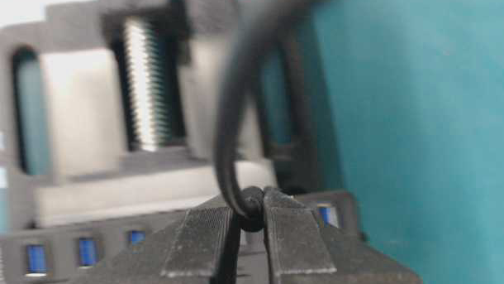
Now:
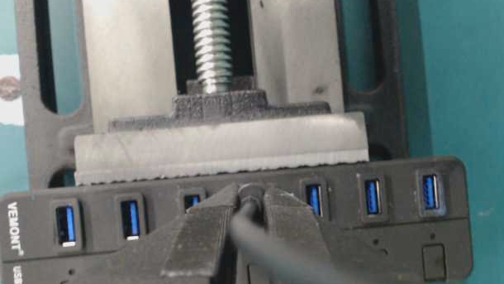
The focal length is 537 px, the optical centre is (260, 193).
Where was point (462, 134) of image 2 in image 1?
[369, 174]
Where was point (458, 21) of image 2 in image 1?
[358, 85]
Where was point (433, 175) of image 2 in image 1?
[326, 200]
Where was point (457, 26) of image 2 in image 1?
[358, 89]
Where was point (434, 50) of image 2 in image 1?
[341, 108]
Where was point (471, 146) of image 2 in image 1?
[378, 184]
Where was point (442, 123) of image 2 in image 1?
[352, 166]
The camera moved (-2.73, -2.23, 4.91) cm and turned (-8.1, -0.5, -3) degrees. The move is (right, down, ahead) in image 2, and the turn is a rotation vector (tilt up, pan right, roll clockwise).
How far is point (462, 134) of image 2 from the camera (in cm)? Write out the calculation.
Match in image 1: (369, 174)
Lens distortion: small
Without the rotation = (369, 174) rotated by (8.1, 0.5, 3) degrees = (378, 103)
Shift in x = 378 - 462 = -84 px
Pixels from centre = 378 - 260 = 118 px
Depth = (focal length · move right - pixels from centre · move ahead) / shift = (537 · (-2.73) - 118 · 4.91) / (-84) = (-1466.01 - 579.38) / (-84) = -2045.39 / (-84) = 24.3 cm
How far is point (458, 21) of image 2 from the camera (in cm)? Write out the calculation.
Match in image 1: (358, 85)
Lens distortion: small
Without the rotation = (358, 85) rotated by (8.1, 0.5, 3) degrees = (375, 9)
Shift in x = 375 - 458 = -83 px
Pixels from centre = 375 - 260 = 115 px
Depth = (focal length · move right - pixels from centre · move ahead) / shift = (537 · (-2.73) - 115 · 4.91) / (-83) = (-1466.01 - 564.65) / (-83) = -2030.66 / (-83) = 24.5 cm
